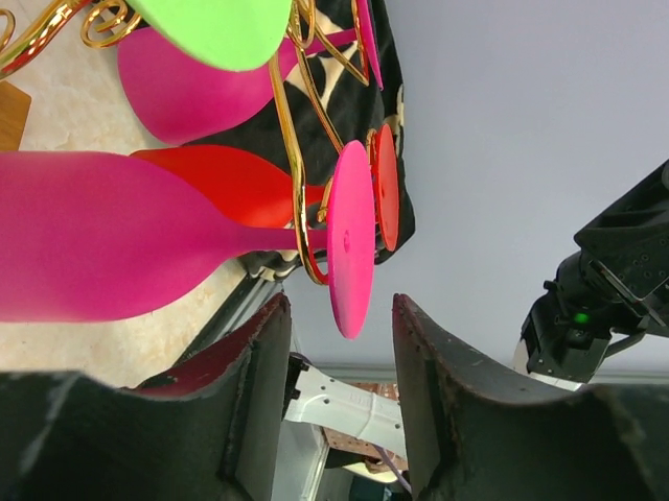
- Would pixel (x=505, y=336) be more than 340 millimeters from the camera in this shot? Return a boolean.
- true
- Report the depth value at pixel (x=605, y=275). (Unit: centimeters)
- 28.2 centimeters
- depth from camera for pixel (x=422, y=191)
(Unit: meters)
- 0.698 meters
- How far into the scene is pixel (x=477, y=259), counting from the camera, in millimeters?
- 740 millimeters
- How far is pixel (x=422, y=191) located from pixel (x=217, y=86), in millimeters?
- 490 millimeters
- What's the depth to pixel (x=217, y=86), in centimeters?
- 26.1 centimeters
